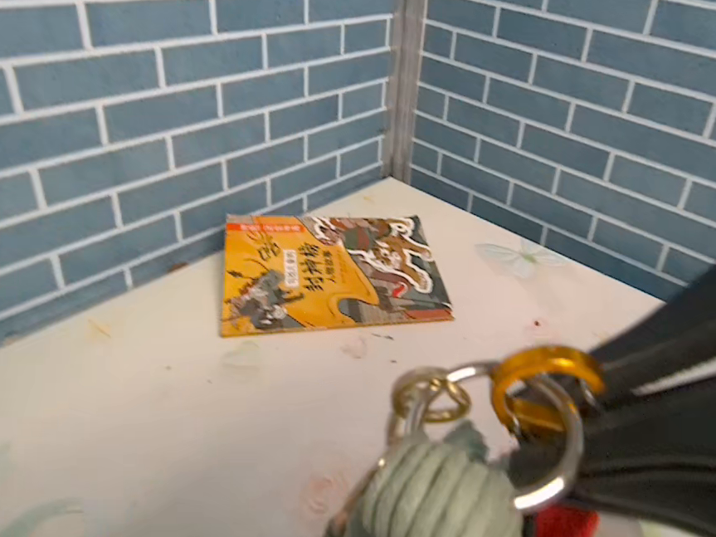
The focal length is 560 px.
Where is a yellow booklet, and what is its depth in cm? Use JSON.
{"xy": [318, 272], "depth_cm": 58.8}
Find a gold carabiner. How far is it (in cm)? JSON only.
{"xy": [538, 358], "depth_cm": 11.9}
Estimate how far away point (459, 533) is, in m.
0.082
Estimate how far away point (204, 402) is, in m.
0.446
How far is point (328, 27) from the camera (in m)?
0.694
